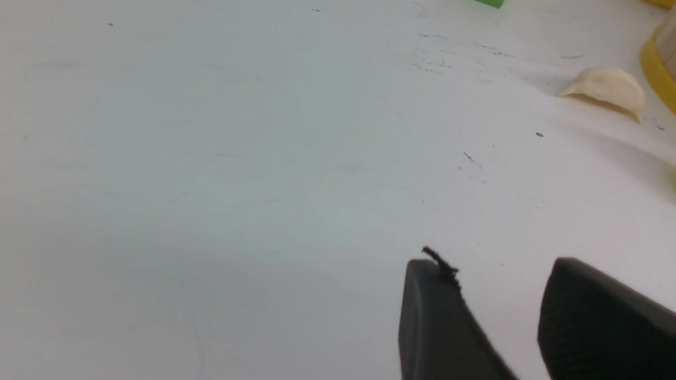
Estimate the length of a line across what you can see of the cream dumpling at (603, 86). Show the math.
Real span ≈ 5.0 cm
Endpoints: (575, 77), (645, 101)
Span in pixels = √((645 - 575)² + (101 - 77)²) = 74 px
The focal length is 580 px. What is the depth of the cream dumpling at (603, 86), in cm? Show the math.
Depth = focal length · real span / span in pixels = 580 · 5.0 / 74 = 39.2 cm
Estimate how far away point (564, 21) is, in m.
0.484
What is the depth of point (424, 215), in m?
0.290
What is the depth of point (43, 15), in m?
0.347
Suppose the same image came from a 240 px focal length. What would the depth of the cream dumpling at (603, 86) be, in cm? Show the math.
Depth = focal length · real span / span in pixels = 240 · 5.0 / 74 = 16.2 cm
